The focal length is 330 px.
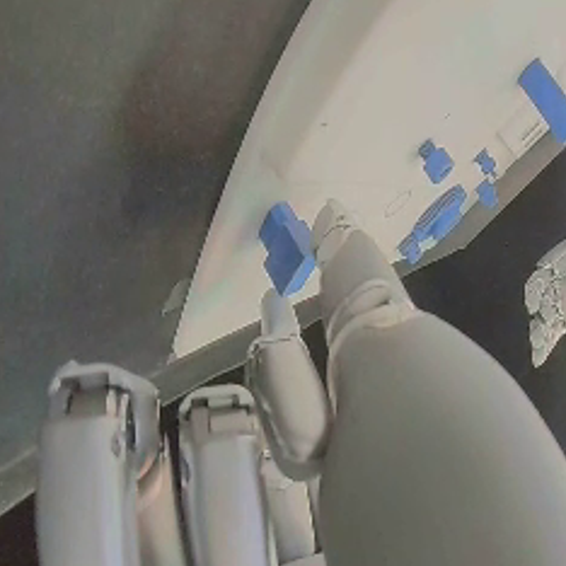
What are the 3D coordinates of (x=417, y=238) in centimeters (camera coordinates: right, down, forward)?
(12.9, -3.8, 30.2)

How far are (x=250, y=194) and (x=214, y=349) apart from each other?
124 mm

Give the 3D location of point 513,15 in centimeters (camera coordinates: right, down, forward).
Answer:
(7.8, -8.6, 8.9)

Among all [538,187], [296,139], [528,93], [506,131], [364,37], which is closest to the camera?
[364,37]

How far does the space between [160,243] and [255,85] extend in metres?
0.06

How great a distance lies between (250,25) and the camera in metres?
0.08

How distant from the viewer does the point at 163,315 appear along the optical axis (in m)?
0.16

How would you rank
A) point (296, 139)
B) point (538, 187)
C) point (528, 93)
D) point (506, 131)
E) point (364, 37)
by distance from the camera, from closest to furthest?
1. point (364, 37)
2. point (296, 139)
3. point (528, 93)
4. point (506, 131)
5. point (538, 187)

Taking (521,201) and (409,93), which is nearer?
(409,93)

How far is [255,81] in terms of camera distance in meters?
0.10

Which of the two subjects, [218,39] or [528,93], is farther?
[528,93]

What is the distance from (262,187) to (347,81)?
5.0cm

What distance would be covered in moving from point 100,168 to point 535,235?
0.90 meters

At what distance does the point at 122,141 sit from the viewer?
85mm

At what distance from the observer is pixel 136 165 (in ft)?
0.31

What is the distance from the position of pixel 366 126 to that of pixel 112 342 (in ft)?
0.42

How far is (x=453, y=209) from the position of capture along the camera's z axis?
0.28m

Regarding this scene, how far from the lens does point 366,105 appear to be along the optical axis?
3.81 inches

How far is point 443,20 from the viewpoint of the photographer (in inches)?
3.15

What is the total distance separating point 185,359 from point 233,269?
7.6cm

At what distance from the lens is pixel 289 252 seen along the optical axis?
0.13m

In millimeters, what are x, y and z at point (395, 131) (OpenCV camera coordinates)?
(41, -48, 117)

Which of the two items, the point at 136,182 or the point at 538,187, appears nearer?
the point at 136,182
